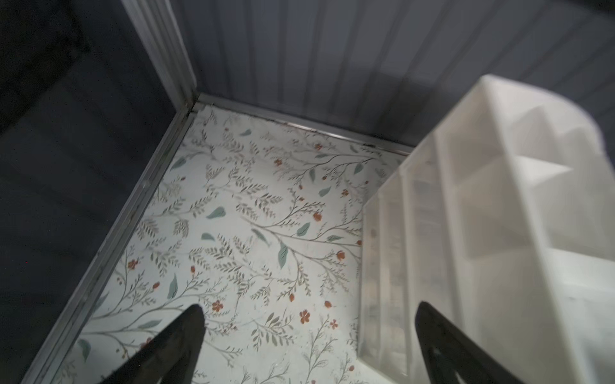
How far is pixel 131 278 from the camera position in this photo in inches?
12.27

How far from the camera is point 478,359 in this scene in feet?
0.210

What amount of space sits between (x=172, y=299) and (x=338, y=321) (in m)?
0.246

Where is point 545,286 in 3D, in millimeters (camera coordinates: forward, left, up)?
(113, -126, -47)

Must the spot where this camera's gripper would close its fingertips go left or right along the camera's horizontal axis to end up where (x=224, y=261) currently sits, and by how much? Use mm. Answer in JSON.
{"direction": "left", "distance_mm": 131}

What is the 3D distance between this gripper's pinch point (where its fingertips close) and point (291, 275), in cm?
26.2

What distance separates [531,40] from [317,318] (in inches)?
19.44

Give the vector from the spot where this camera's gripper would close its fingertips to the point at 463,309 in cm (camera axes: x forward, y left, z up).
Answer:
(5.9, -11.2, -2.9)

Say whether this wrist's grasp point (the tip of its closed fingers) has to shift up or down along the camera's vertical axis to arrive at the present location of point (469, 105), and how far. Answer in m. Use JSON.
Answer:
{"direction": "up", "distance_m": 0.123}

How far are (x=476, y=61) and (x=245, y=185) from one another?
1.412ft

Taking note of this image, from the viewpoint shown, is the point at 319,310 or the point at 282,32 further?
the point at 282,32

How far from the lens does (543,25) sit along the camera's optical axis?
29.3cm

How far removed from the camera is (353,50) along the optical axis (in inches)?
14.31

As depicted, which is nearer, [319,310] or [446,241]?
[446,241]

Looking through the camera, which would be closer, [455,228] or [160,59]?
[455,228]

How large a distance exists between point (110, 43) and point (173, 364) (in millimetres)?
420

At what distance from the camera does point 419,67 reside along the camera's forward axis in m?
0.368

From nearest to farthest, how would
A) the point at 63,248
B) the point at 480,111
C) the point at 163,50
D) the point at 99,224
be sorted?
1. the point at 480,111
2. the point at 63,248
3. the point at 99,224
4. the point at 163,50

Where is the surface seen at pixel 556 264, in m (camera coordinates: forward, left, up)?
(0.117, -0.135, -0.037)

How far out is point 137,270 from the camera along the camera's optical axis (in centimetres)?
31.7

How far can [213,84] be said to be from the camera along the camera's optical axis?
47.2 centimetres

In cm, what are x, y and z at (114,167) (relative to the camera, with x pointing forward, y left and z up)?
(35.8, 32.2, 3.8)

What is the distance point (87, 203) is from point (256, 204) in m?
0.248

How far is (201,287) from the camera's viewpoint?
0.320m

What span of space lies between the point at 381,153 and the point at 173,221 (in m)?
0.421

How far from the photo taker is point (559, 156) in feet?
0.549

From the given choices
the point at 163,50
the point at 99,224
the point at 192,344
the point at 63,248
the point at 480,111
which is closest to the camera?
the point at 192,344
